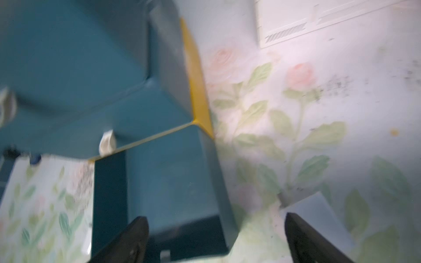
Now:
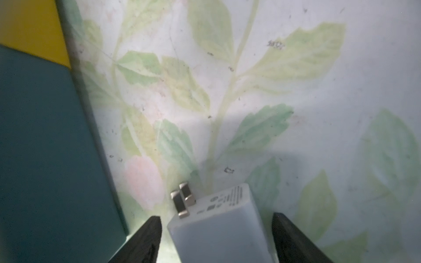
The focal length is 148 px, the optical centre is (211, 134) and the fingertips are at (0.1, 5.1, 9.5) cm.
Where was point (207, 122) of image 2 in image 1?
[284, 164]
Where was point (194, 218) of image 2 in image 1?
[294, 209]
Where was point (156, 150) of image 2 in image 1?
[256, 179]
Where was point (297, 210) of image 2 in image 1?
[345, 211]
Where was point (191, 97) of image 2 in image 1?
[274, 152]
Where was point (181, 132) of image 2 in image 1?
[270, 169]
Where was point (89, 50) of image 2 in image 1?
[220, 133]
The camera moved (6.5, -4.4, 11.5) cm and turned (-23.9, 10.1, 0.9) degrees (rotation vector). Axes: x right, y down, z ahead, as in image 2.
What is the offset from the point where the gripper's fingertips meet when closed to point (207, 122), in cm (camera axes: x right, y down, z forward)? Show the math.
Match in image 1: (284, 164)
Lens distortion: small
Corrected for the turn = (284, 164) rotated by (23.9, -10.1, -0.9) degrees = (254, 100)
Shift in x = 254 - 207 = 47 px
Pixels from centre = 254 - 211 = 43 px
Depth = (focal length · move right - pixels from centre · move ahead) / shift = (148 · 6.5 - 43 · 11.5) / 47 = (962 - 494.5) / 47 = 467.5 / 47 = 9.9 cm
Right of the camera = (x - centre x) · depth / focal length = (207 - 211) · 9.9 / 148 = -0.3 cm
Down from the camera = (y - centre y) · depth / focal length = (122 - 134) · 9.9 / 148 = -0.8 cm
From the fingertips = (right, down, depth) - fingertips = (-0.3, -0.8, 9.9) - (0.1, 5.1, 9.5) = (-0.4, -5.9, 0.4) cm
Would the fingertips close on that exact spot? no
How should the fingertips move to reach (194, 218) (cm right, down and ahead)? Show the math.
Match in image 1: (294, 209)
Lens distortion: small
Corrected for the turn = (294, 209) rotated by (23.9, -10.1, -0.9) degrees = (256, 138)
Shift in y = 138 - 218 = -80 px
Pixels from centre = 138 - 134 = 4 px
Depth = (focal length · move down - pixels from centre · move ahead) / shift = (148 · (-4.4) - 4 · 11.5) / (-80) = (-651.2 - 46) / (-80) = -697.2 / (-80) = 8.7 cm
Right of the camera ≈ -1.0 cm
Down from the camera ≈ 4.6 cm
From the fingertips = (right, down, depth) - fingertips = (-1.0, 4.6, 8.7) - (0.1, 5.1, 9.5) = (-1.1, -0.5, -0.8) cm
Would the fingertips close on that exact spot? yes
